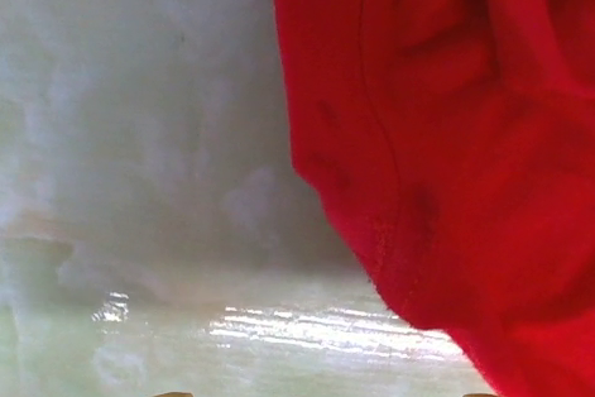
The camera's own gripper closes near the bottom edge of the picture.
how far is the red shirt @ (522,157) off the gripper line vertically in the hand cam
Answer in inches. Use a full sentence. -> Aligning the fingers with the red shirt @ (522,157), as seen in the wrist camera, takes a vertical move of 1.4 in up.
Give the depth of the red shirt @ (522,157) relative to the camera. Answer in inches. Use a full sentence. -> The z-distance from the camera to the red shirt @ (522,157) is 4.2 in.
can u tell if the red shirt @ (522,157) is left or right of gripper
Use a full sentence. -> To bring the tool in line with the red shirt @ (522,157), nudge it right.
